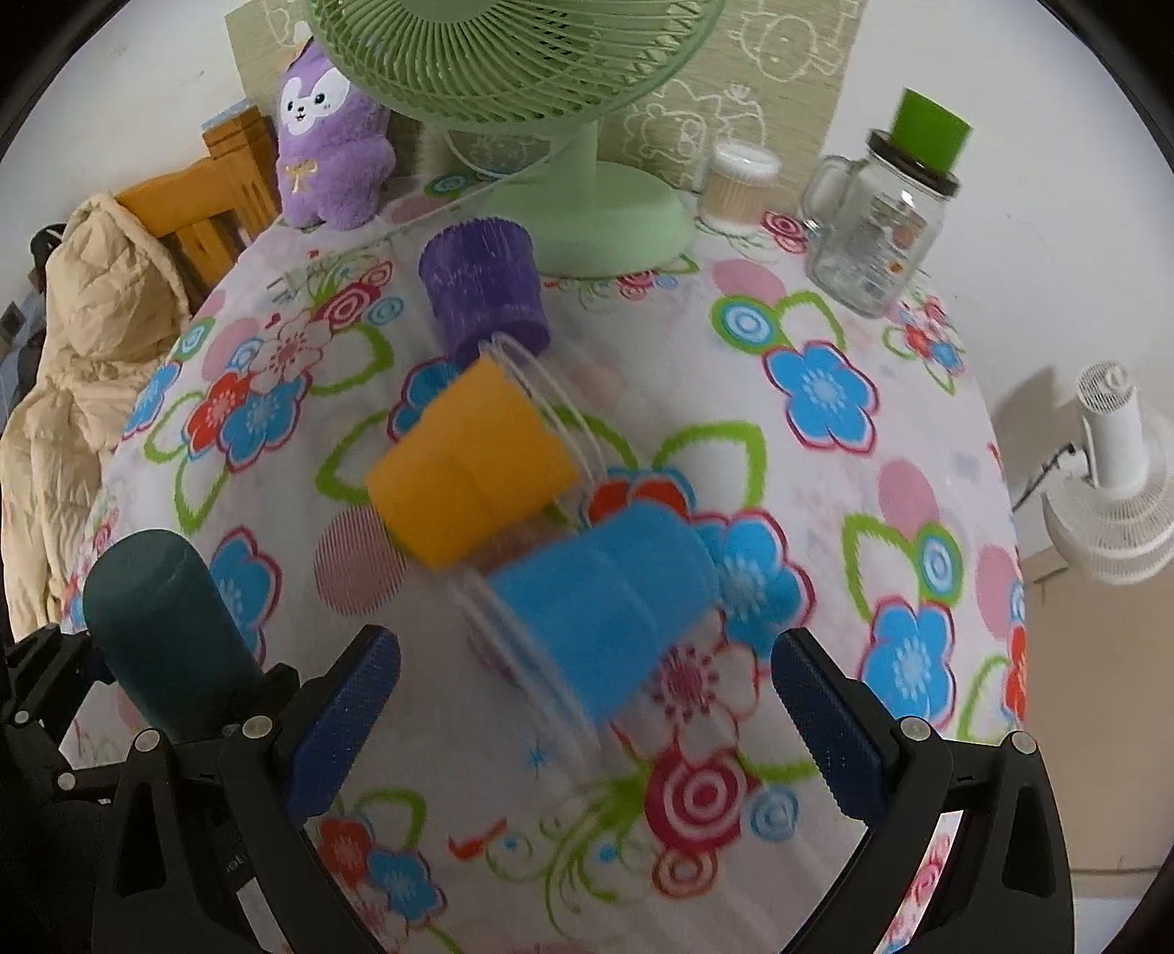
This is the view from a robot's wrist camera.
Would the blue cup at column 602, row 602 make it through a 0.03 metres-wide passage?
No.
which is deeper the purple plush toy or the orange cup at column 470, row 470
I think the purple plush toy.
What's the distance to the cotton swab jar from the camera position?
0.274 metres, roughly.
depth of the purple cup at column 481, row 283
About 0.206 metres from the camera.
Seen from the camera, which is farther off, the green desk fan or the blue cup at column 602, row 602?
The green desk fan is the more distant one.
